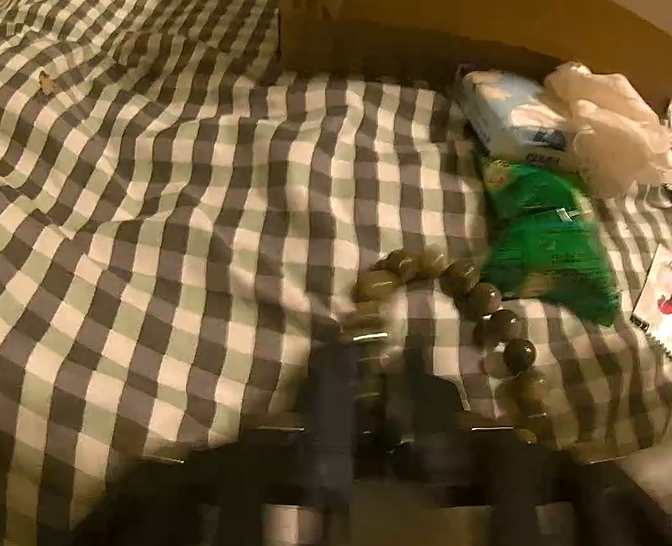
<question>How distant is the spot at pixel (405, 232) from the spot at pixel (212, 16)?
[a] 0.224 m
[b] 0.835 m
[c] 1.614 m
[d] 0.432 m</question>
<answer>a</answer>
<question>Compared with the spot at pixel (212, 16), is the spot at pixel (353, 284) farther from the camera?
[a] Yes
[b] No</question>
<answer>b</answer>
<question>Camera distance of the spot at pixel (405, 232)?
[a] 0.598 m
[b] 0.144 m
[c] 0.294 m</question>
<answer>b</answer>
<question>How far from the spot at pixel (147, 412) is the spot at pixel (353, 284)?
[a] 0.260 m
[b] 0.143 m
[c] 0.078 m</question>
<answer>c</answer>
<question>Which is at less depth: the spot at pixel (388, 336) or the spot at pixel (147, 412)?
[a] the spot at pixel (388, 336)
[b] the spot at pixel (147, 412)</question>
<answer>b</answer>
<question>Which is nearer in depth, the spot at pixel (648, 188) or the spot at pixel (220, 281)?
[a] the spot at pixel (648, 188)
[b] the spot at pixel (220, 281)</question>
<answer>b</answer>
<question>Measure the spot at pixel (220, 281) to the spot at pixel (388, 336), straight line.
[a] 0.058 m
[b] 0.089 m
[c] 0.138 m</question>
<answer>a</answer>
